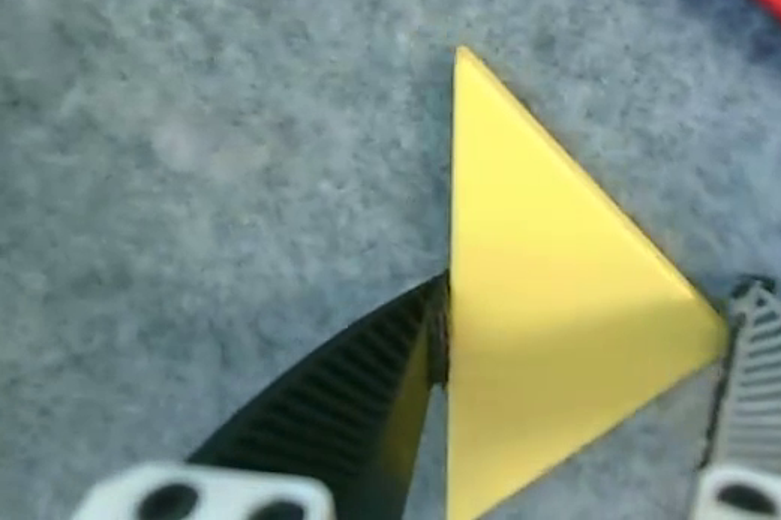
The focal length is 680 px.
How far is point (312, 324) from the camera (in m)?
0.129
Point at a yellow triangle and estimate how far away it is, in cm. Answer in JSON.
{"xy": [577, 324], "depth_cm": 11.6}
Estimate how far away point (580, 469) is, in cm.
14.0
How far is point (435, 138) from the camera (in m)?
0.113
